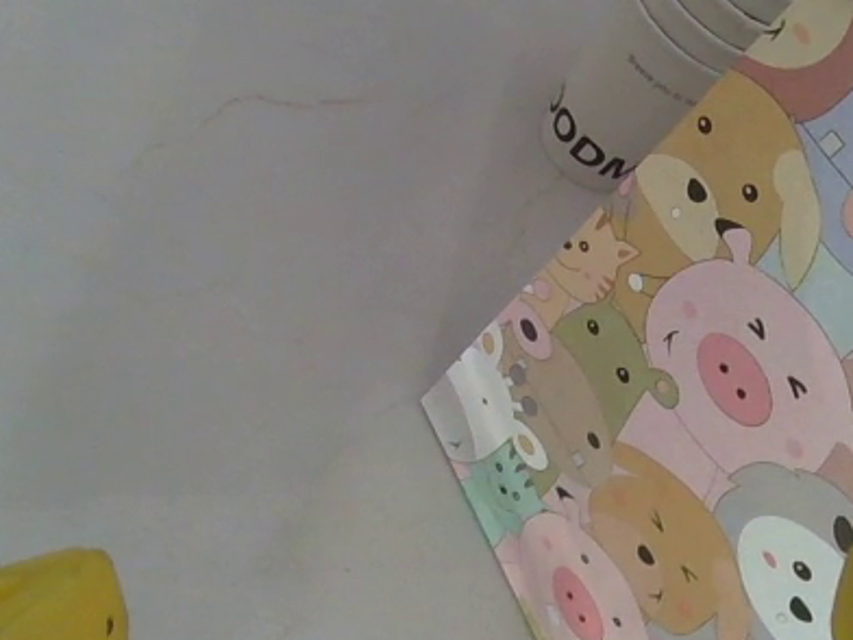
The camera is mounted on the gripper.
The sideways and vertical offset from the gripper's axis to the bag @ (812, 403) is 0.084 m right and 0.050 m down.
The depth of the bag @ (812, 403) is 0.213 m.
